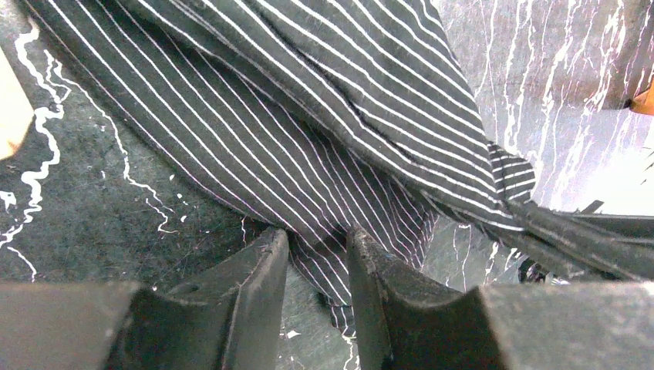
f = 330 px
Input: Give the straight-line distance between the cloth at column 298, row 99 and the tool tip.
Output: 65 millimeters.
